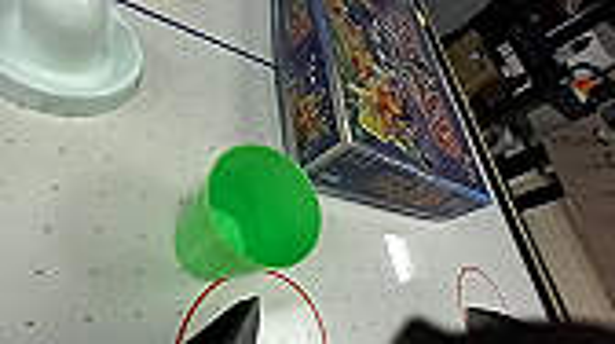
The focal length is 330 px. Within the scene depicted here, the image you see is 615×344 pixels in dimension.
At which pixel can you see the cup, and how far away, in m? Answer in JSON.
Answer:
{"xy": [254, 221], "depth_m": 0.255}

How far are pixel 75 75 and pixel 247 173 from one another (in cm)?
13.9

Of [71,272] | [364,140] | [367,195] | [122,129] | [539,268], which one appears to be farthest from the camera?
[539,268]

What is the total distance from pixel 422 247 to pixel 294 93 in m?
0.246

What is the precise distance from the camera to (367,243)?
13.99 inches

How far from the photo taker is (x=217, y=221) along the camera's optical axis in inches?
10.00

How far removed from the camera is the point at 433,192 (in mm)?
364

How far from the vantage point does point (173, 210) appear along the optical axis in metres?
0.243

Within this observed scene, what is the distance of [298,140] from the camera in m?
0.315

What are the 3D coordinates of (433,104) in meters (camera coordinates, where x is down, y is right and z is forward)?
(-0.091, 0.170, 0.447)

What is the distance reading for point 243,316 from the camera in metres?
0.108

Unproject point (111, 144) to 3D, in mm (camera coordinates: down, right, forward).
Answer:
(-20, -139, 236)

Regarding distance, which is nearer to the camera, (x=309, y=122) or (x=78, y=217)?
(x=78, y=217)

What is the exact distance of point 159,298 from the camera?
213mm

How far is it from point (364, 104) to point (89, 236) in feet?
0.792

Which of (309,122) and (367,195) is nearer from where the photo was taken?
(309,122)

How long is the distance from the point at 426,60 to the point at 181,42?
0.368 m

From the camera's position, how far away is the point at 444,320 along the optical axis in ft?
1.237
